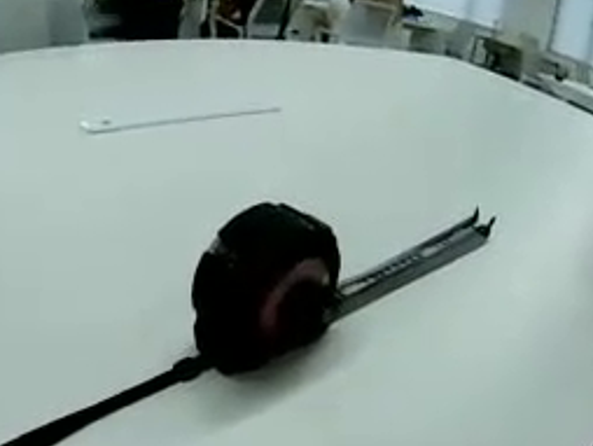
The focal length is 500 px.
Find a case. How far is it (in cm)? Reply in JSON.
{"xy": [267, 286], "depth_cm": 24.2}
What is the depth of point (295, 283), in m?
0.25
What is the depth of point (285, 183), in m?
0.50
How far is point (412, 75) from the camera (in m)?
1.22
